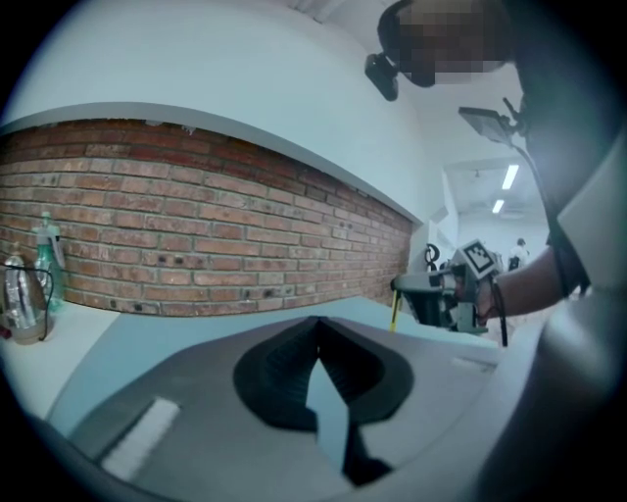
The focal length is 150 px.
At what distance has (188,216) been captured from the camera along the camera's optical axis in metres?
0.392

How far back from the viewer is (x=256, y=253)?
53.9 centimetres

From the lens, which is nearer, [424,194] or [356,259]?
[356,259]

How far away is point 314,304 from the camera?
0.722m

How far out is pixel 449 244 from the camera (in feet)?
10.192

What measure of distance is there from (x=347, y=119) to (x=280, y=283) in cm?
84.1

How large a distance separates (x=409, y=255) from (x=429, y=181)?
2.790 feet

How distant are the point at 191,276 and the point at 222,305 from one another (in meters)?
0.153

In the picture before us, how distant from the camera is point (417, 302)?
239 mm

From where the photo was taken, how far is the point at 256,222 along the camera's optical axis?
531mm

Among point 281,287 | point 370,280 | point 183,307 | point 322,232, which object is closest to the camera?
point 183,307

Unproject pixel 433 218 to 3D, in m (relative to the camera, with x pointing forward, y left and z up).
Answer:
(1.345, -1.281, 0.301)

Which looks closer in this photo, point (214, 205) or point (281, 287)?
point (214, 205)

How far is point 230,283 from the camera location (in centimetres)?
48.7

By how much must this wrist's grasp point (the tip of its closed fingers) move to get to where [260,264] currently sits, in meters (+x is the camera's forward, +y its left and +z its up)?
(0.441, 0.219, -0.017)

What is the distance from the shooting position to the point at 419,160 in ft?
4.056

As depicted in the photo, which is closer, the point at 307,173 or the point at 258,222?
the point at 258,222

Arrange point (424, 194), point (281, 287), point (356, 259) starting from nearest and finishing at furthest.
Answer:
point (281, 287), point (356, 259), point (424, 194)

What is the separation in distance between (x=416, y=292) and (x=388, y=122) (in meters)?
1.230

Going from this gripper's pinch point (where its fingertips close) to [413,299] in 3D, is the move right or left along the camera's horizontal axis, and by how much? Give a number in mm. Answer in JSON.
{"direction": "right", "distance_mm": 179}

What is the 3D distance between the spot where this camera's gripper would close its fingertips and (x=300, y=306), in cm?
61.0

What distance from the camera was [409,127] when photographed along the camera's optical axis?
3.660 ft

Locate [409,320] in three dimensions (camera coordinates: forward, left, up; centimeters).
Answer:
(59.9, -45.0, -35.6)

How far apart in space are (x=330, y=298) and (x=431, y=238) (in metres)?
1.356

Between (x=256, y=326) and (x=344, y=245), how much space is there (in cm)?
58.6

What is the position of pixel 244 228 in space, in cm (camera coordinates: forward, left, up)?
(50.7, 25.5, 6.2)

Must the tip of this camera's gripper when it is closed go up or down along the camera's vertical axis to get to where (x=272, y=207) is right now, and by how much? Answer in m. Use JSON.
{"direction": "up", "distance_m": 0.206}
